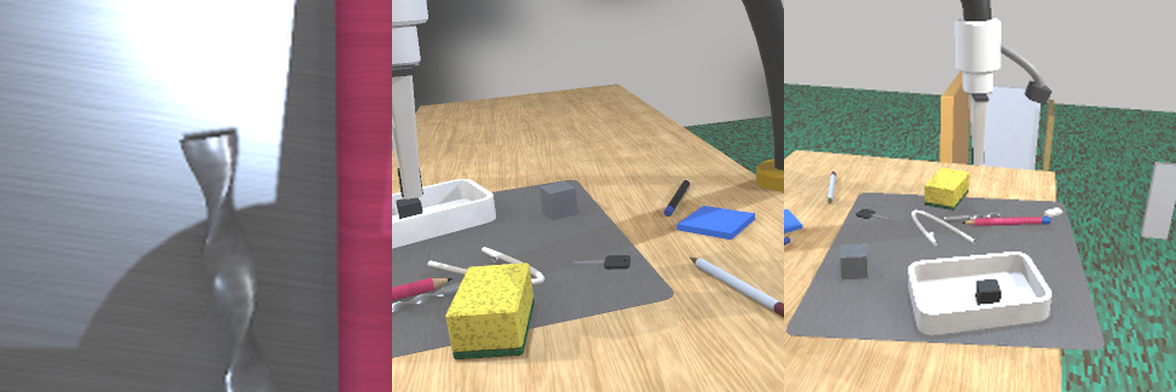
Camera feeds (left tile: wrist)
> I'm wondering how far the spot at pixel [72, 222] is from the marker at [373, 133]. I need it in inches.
2.3 in.
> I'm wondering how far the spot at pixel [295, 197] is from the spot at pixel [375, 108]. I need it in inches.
1.0 in.
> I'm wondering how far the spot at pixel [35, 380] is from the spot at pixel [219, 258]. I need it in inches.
1.8 in.
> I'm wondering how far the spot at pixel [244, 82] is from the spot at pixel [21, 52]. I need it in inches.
1.5 in.
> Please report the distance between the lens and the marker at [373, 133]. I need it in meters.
0.196 m.
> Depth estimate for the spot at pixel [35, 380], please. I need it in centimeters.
22.6 cm.
